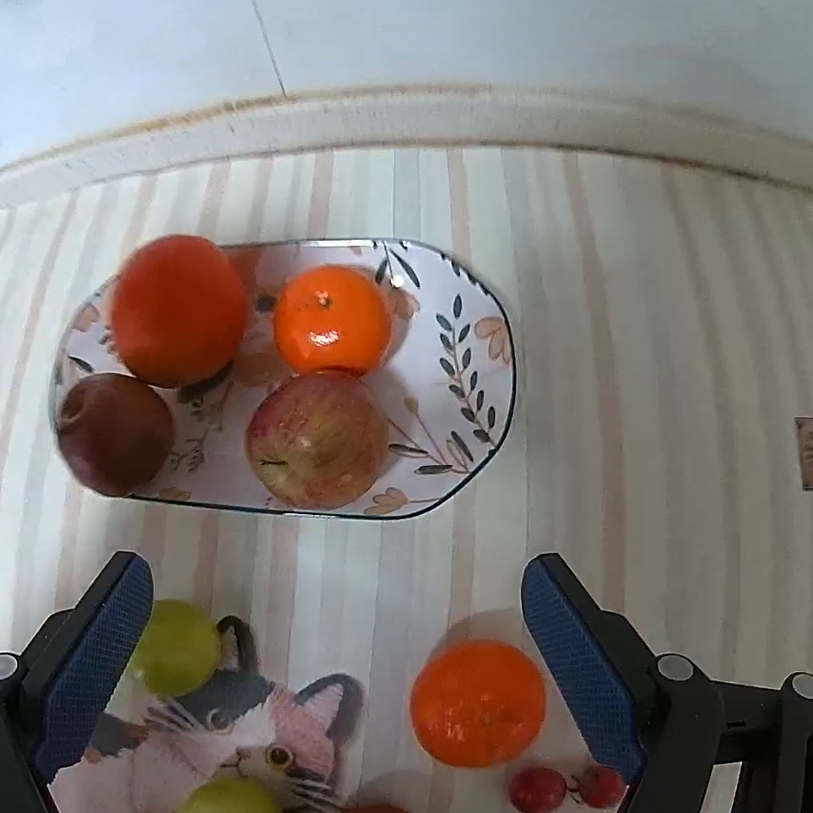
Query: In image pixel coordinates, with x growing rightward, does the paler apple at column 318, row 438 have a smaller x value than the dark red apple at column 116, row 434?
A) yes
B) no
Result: B
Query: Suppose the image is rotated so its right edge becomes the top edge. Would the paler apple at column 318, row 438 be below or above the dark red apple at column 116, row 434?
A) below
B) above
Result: B
